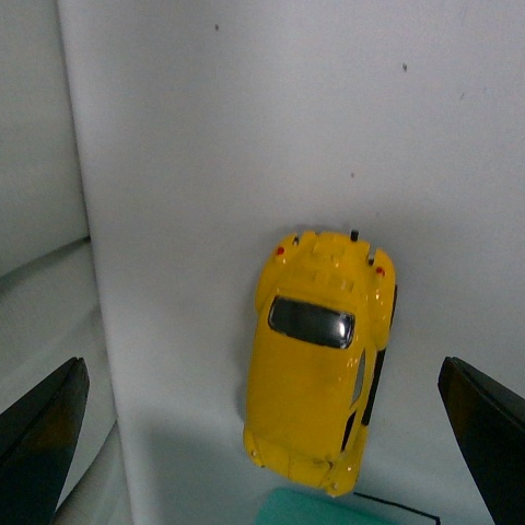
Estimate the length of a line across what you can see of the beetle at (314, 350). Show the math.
Real size ≈ 9.1 cm
Opposite edges: (289, 479), (338, 233)
Size in the image = √((338 − 289)² + (479 − 233)²) = 251 px
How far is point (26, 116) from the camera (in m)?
0.16
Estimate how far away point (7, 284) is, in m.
0.15
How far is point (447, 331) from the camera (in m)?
0.15
